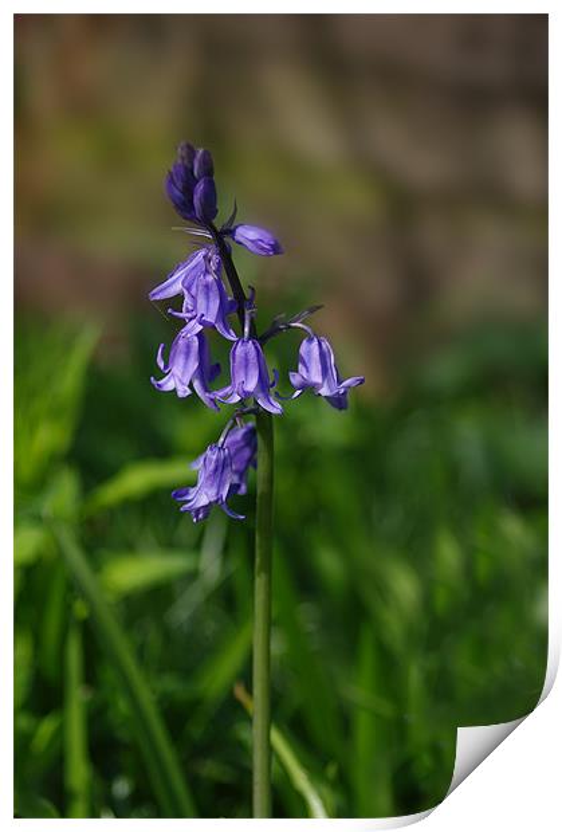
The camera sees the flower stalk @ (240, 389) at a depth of 0.429 meters.
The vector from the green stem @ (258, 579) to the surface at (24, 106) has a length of 0.271 meters.
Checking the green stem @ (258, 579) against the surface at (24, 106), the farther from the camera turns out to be the surface at (24, 106).
